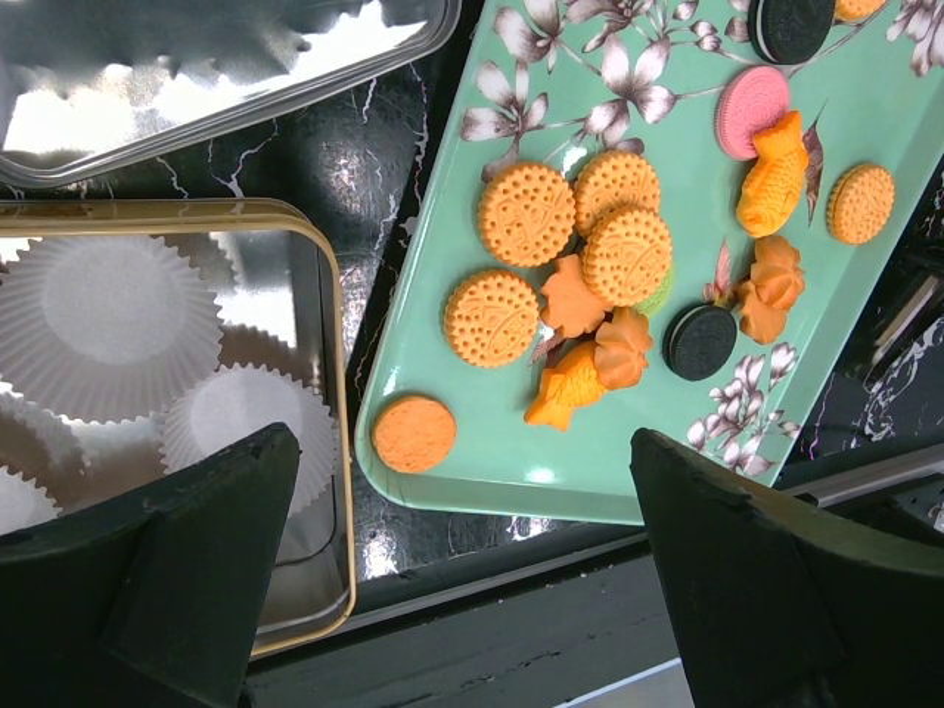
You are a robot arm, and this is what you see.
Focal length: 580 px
### To back away from the black cookie at (x=702, y=332), should the gripper move toward the right or left side of the image?
left

### If you read the image row by row starting at the bottom edge, which of the black cookie at (x=702, y=332) or the pink cookie at (x=755, y=99) comes up first?
the black cookie

